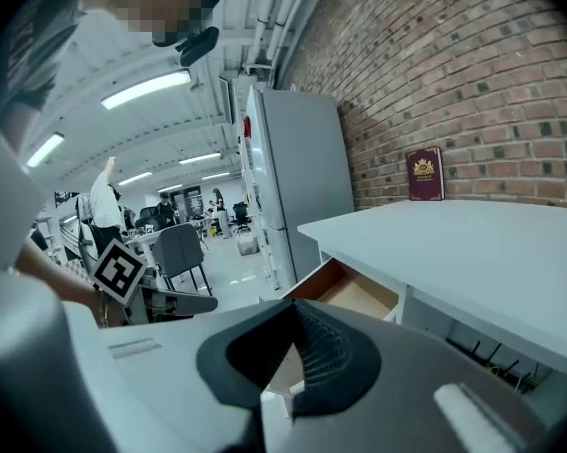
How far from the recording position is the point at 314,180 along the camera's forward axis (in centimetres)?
81.5

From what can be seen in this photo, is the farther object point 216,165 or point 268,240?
point 216,165

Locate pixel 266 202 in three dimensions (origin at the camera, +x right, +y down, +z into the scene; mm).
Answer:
(-104, -146, 912)

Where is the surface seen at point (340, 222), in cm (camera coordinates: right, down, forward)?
(16.7, -1.2, 42.2)

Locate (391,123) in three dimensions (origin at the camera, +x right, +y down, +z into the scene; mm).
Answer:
(517, -505, 542)

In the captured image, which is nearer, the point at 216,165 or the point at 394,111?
the point at 394,111

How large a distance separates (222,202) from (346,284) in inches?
157.76

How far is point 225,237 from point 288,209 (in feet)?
12.23

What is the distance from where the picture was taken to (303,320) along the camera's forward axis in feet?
0.29

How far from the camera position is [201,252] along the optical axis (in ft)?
4.45

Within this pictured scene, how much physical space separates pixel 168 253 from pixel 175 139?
3.35 meters

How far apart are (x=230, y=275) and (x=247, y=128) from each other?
1.72m

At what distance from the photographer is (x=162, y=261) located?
1031mm

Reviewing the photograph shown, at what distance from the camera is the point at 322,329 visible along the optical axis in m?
0.07

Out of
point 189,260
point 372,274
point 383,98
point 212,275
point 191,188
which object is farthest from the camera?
point 191,188

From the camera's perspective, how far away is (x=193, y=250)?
1.27 meters

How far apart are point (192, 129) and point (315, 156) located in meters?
3.08

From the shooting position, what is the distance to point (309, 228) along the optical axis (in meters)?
0.42

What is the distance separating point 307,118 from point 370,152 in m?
0.41

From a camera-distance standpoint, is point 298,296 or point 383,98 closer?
point 298,296

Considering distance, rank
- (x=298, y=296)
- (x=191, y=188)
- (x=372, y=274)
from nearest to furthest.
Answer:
(x=372, y=274)
(x=298, y=296)
(x=191, y=188)

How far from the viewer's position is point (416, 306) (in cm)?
19.7

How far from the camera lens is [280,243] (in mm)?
827
